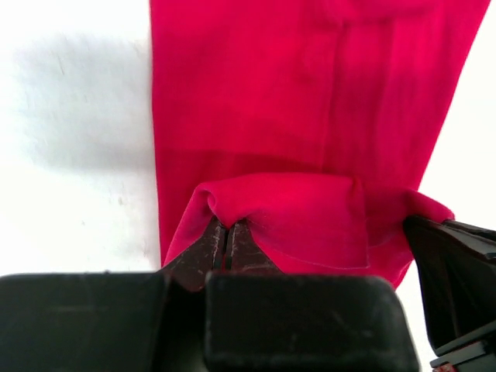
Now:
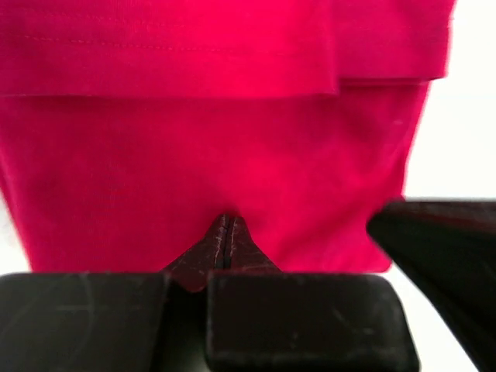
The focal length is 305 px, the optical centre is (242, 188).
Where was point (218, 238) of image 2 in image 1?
on the gripper
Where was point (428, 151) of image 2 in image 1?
[457, 146]
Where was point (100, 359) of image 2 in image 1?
on the gripper
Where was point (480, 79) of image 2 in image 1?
out of view
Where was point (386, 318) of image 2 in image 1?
on the gripper
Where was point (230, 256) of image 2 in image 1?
on the gripper
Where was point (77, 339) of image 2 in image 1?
on the gripper
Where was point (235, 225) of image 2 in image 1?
on the gripper
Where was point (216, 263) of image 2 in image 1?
on the gripper
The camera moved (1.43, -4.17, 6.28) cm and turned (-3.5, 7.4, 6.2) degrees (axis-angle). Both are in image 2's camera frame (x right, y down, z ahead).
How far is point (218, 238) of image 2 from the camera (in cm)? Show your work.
Match in image 1: it moves with the camera, so can't triangulate
Estimated depth ~ 11.2 cm
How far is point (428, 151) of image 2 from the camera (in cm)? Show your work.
Match in image 1: (457, 146)
Lens distortion: small
Without the rotation = (457, 146) rotated by (3.5, -7.4, -6.2) degrees = (399, 111)
Shift in y = 111 - 151 = -40 px
Pixels from centre = 111 - 188 = -77 px
Depth = (focal length * move down - pixels from centre * move ahead) / shift = (305 * (-4.17) - (-77) * 6.28) / (-40) = (-1271.85 - (-483.56)) / (-40) = -788.29 / (-40) = 19.7 cm
